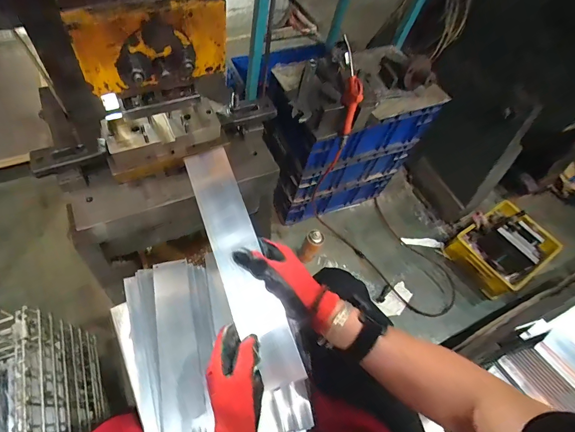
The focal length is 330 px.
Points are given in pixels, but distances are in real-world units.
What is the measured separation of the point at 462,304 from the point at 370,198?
0.54 metres

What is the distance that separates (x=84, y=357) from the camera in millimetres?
798

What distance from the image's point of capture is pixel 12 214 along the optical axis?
1.07 metres

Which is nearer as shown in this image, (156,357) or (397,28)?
(156,357)

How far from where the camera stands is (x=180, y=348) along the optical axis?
52.5 cm

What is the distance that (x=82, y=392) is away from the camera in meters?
0.73

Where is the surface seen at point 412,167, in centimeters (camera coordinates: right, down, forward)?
(56.7, -22.5, 160.2)

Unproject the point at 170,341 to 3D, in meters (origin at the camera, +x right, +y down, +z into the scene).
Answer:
(-0.194, 0.207, 0.527)

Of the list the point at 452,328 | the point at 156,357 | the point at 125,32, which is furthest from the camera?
the point at 452,328

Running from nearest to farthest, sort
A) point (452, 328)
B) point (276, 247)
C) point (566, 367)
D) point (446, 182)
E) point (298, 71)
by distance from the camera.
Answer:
point (276, 247), point (566, 367), point (298, 71), point (452, 328), point (446, 182)

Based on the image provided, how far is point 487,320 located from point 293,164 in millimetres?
819

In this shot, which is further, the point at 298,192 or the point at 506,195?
the point at 506,195

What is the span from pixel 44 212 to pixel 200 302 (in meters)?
0.92

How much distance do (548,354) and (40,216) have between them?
1493 millimetres

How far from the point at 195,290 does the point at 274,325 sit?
235mm

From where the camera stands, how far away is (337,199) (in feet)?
4.44

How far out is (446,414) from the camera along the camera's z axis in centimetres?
38.0

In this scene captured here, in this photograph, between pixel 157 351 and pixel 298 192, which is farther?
pixel 298 192

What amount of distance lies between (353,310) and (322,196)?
0.88 metres

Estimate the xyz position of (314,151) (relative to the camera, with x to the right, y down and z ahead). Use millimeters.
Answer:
(79, -198, 1025)

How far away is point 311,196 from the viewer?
123.0 centimetres

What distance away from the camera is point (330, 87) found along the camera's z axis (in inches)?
39.85

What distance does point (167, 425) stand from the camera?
18.54 inches
